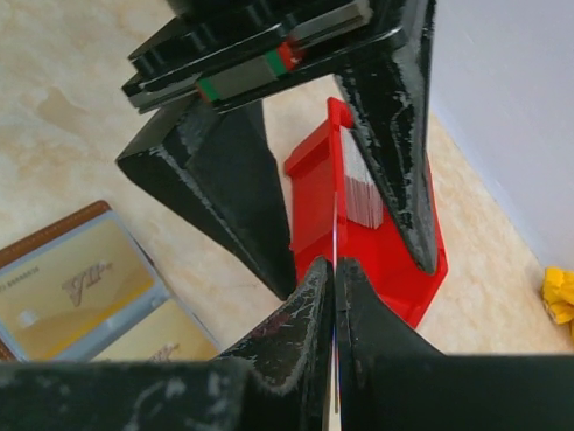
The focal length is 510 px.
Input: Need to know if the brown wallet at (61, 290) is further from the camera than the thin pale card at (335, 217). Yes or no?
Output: no
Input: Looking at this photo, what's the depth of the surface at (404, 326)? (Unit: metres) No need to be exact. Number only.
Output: 0.09
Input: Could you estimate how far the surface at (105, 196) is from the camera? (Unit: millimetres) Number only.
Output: 373
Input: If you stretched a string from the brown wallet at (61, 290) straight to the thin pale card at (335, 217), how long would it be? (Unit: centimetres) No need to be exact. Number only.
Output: 19
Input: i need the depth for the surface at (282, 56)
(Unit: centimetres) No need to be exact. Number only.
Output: 13
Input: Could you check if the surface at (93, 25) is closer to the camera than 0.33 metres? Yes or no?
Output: no
